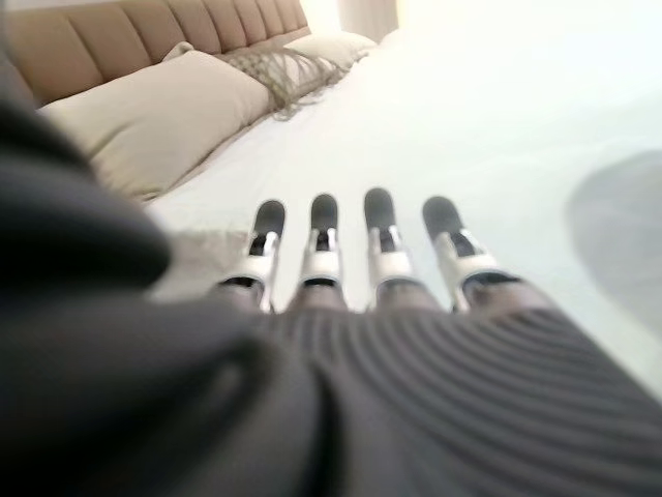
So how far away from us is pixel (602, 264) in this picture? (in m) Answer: 0.206 metres
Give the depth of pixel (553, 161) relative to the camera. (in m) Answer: 0.272 metres
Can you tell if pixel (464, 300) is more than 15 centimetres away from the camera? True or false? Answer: False
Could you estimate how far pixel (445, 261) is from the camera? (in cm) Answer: 10.4 centimetres
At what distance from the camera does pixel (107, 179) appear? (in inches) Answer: 25.8 inches
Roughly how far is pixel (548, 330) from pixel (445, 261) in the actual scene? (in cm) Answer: 4.5 centimetres
